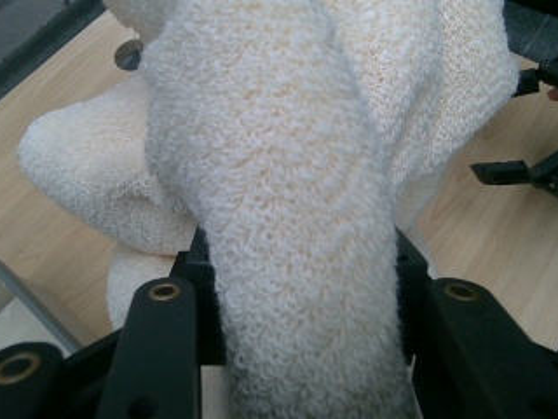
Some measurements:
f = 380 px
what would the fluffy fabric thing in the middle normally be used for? drying or wiping things
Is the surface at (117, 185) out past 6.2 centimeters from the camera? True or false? True.
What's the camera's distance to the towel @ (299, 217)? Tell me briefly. Maybe 7 centimeters.
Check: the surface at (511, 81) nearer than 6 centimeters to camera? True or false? False.
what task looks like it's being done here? it looks like the gripper is picking up or handling a towel, maybe to fold it.
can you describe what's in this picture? a cream-white terry cloth is bunched up between the black jaws of a gripper, above a light wood-look surface, with parts of another black gripper at the right edge.
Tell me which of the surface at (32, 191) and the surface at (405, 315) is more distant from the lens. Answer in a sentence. That would be the surface at (32, 191).
